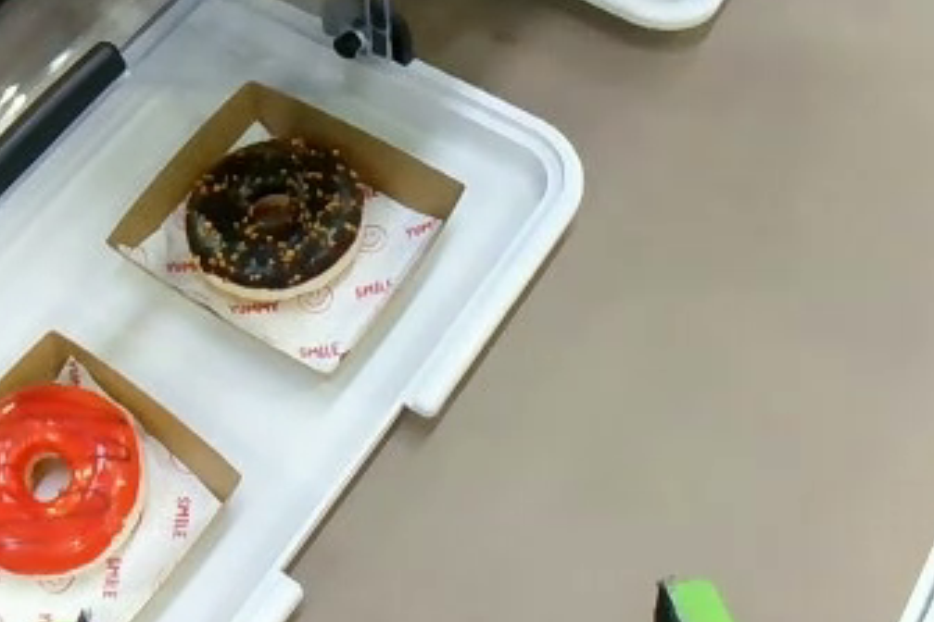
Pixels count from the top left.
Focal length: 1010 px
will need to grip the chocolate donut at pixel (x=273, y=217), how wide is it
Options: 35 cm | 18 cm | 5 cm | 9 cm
9 cm
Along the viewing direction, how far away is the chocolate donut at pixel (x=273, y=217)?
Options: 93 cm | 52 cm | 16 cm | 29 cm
52 cm
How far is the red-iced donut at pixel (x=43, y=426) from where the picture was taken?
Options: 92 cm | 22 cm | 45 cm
45 cm
